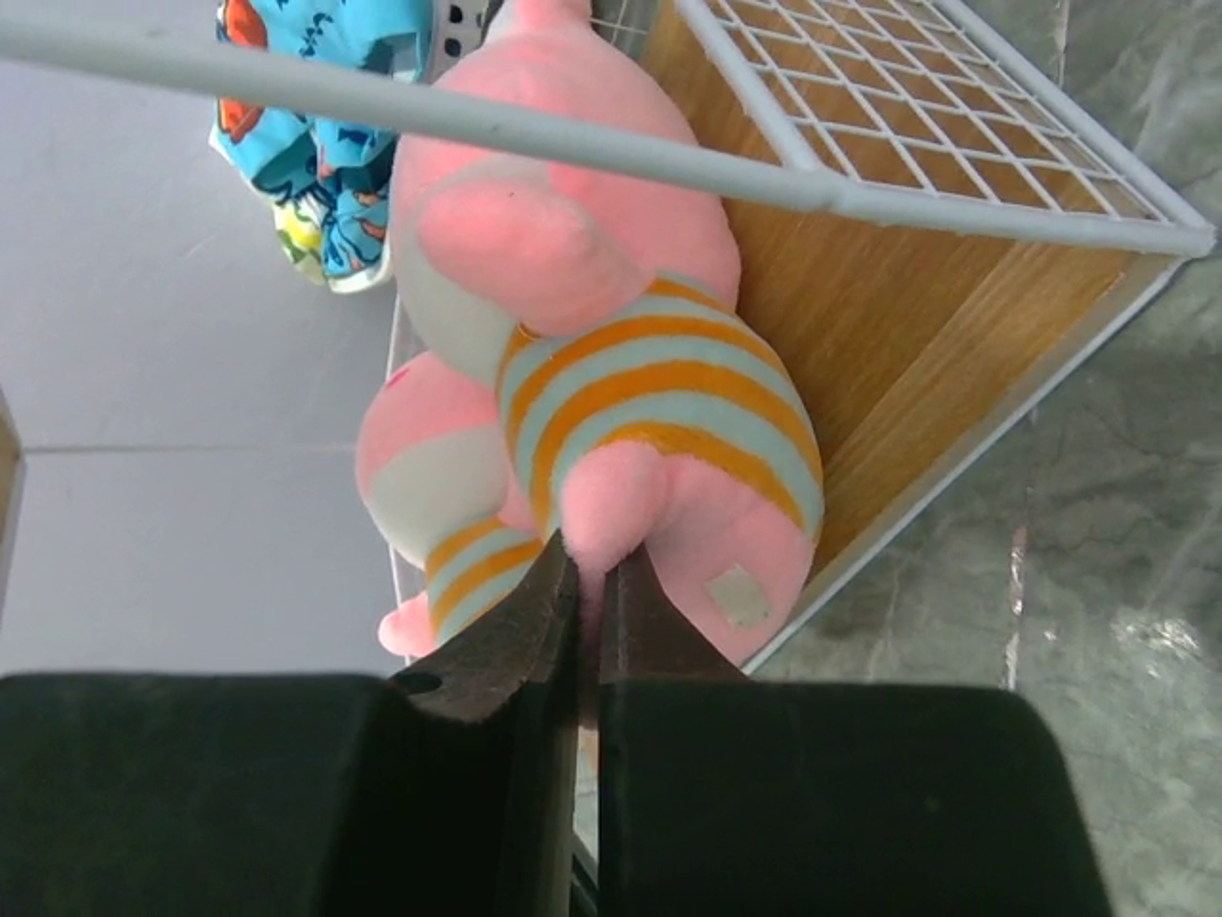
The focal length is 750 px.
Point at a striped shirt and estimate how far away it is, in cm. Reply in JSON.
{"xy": [673, 373], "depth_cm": 15.3}
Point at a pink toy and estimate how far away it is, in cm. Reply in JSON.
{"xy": [516, 218], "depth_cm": 15.2}
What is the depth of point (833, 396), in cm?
18.4
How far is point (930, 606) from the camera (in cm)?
17.5
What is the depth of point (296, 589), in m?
0.605
